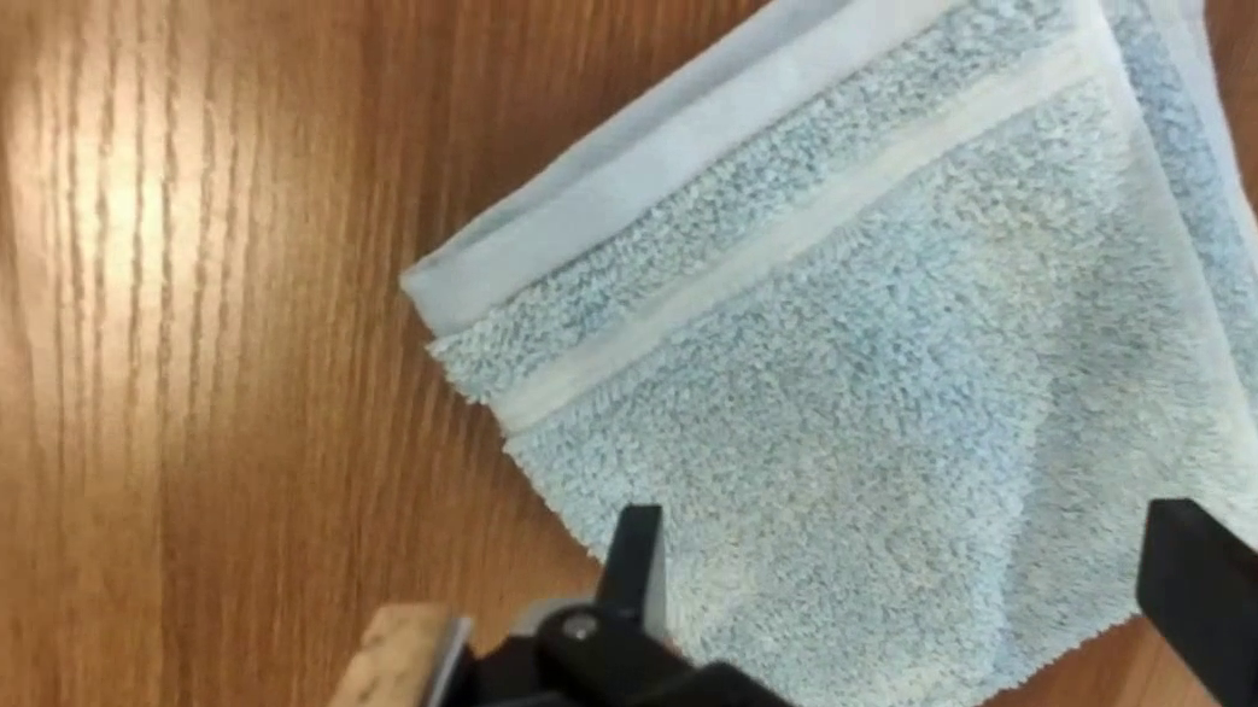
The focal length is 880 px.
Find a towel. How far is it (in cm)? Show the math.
Position in the image: (870, 315)
Edges: (566, 524), (1233, 155)
Span in the image = √((1233 - 566)² + (524 - 155)²) = 762 px
Actual span ≈ 17.5 cm
Depth = focal length × actual span / span in the image = 880 × 17.5 / 762 = 20.2 cm
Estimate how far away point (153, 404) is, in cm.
18.5
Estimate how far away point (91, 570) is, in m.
0.197
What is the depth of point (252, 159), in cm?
17.1
